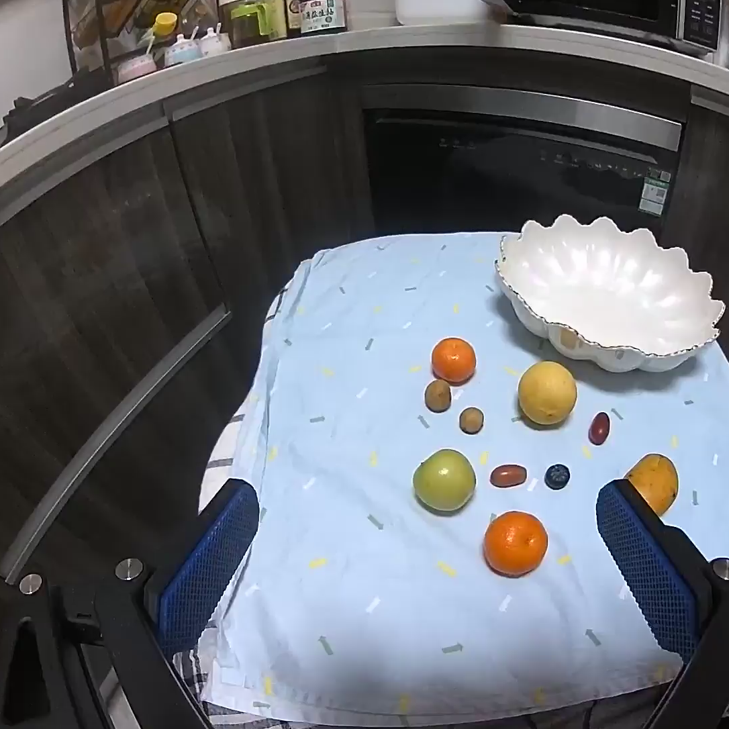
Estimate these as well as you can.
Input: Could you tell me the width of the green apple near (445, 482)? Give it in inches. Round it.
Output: 2
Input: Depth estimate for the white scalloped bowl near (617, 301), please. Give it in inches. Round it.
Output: 20
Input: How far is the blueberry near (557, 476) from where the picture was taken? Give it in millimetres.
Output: 323
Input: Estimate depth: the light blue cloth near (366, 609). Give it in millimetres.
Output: 258
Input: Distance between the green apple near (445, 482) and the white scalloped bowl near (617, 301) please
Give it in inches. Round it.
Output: 14
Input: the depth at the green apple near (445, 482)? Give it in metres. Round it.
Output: 0.29
